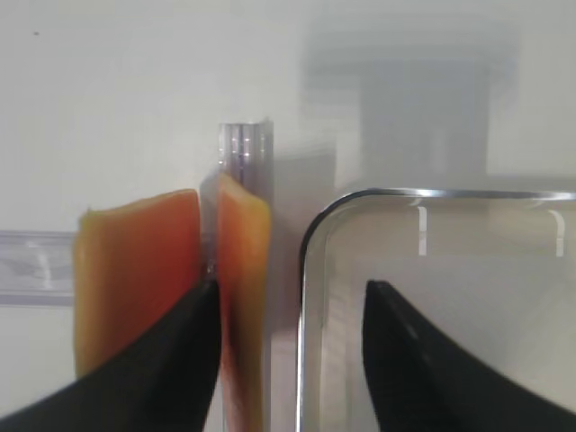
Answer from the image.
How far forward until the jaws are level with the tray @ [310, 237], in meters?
About 0.069 meters
